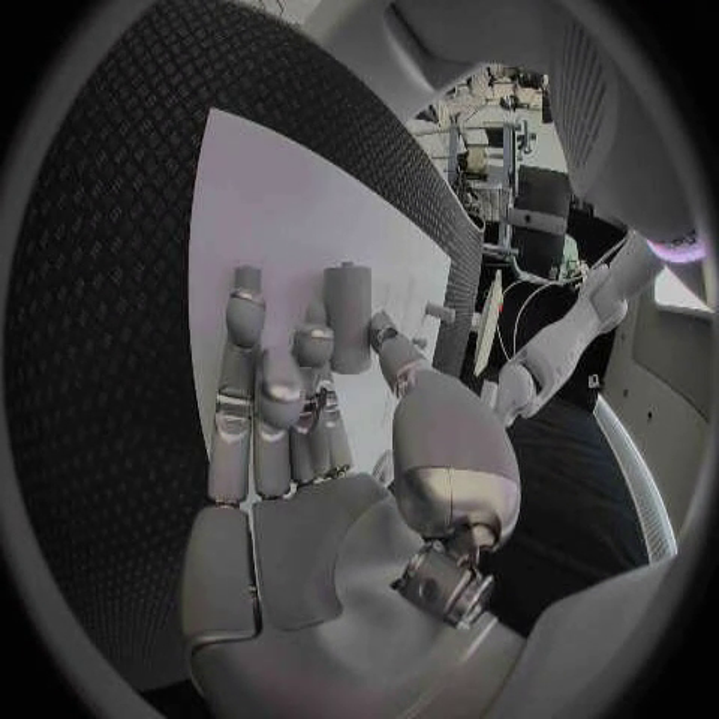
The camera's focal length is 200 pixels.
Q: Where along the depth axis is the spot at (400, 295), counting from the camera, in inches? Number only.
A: 9
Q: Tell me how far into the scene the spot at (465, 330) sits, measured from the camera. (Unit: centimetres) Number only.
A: 58
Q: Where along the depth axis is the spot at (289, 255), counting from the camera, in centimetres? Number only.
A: 12
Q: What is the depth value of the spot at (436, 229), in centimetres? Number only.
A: 28
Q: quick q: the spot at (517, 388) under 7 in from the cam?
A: no
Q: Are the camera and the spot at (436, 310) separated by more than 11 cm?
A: yes
